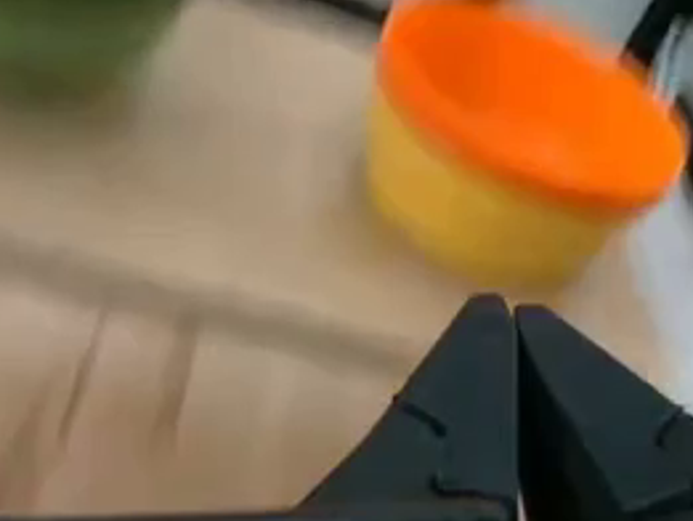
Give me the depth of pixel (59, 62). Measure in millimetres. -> 294
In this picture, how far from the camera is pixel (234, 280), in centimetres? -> 29.8
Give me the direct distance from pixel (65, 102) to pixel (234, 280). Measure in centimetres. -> 10.1
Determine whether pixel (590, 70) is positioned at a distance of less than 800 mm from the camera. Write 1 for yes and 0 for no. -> 1
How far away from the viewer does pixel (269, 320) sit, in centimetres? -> 29.4
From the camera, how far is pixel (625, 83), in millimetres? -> 404
